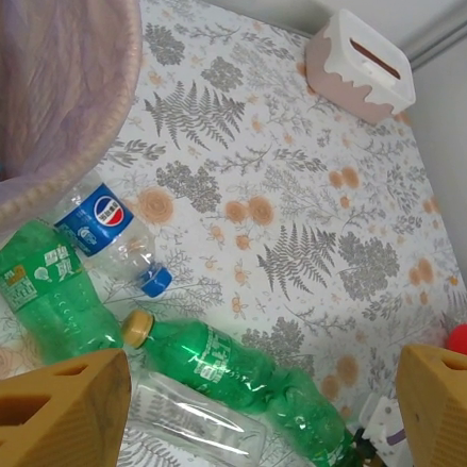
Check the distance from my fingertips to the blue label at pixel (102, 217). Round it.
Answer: 29 cm
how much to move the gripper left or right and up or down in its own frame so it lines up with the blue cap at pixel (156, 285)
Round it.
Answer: left 10 cm and down 16 cm
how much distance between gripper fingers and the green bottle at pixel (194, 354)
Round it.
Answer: 29 cm
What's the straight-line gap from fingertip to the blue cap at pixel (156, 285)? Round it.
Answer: 32 cm
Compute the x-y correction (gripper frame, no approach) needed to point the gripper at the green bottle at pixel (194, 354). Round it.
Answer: left 6 cm and down 20 cm
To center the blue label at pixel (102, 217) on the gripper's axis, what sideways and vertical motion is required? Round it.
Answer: left 13 cm and down 9 cm
